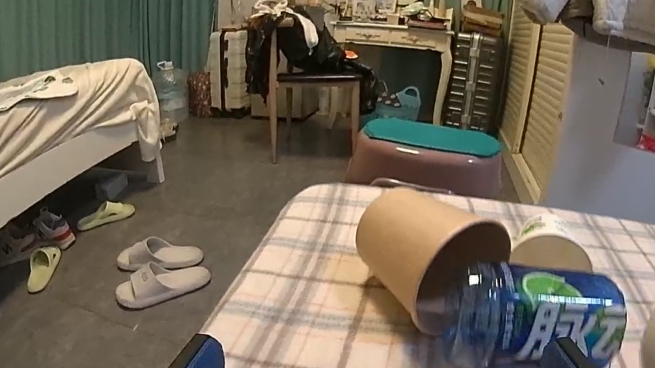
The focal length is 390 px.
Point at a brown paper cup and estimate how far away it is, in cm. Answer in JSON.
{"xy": [421, 251], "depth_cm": 23.3}
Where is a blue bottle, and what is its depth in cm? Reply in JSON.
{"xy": [528, 321], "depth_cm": 20.2}
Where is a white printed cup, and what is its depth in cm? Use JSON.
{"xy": [554, 242], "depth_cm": 26.1}
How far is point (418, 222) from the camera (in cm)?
25.2
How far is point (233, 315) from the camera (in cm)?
26.1
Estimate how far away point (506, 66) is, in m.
2.222
